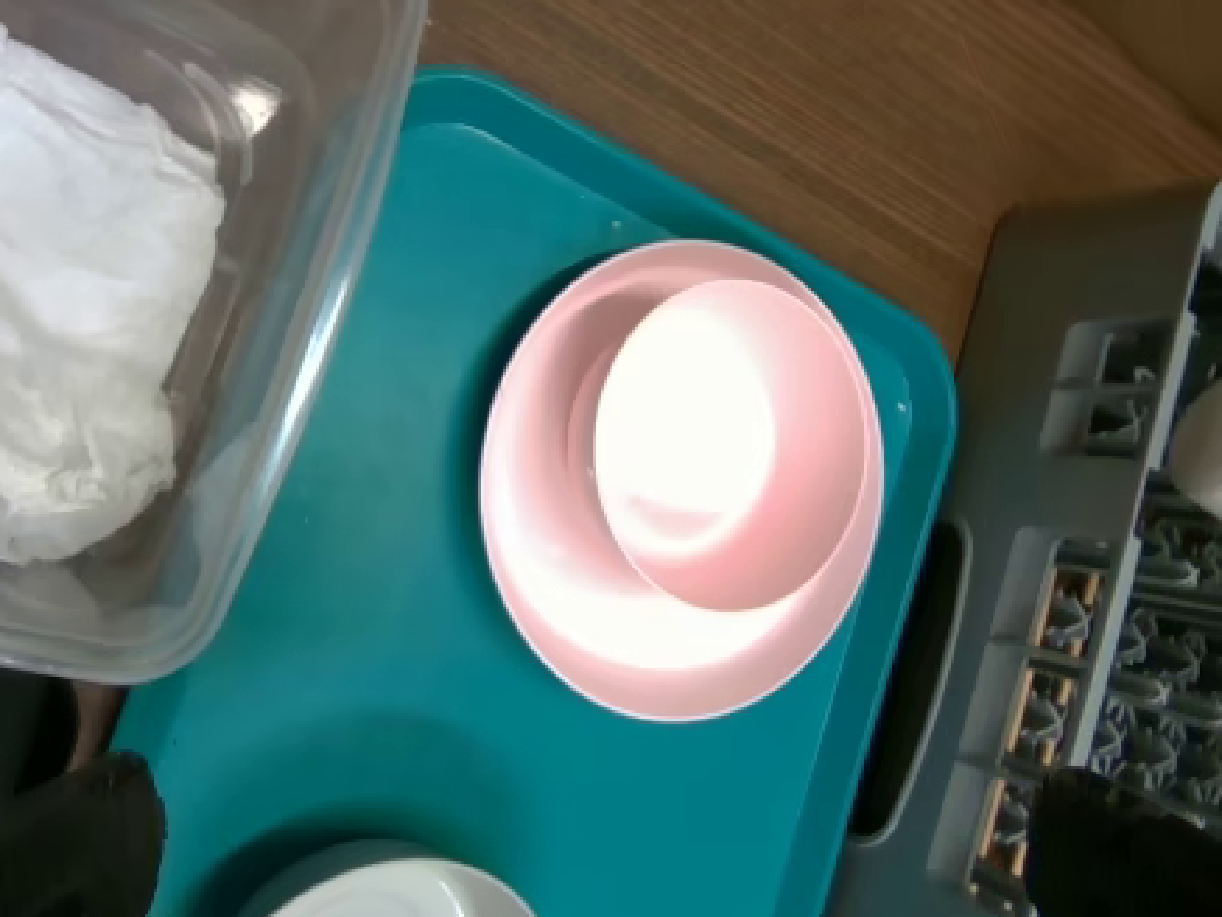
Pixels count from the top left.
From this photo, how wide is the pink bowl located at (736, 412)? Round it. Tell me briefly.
Somewhere near 11 cm.

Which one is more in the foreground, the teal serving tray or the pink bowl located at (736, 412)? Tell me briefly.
The teal serving tray.

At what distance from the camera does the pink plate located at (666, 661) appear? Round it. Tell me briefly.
Roughly 37 cm from the viewpoint.

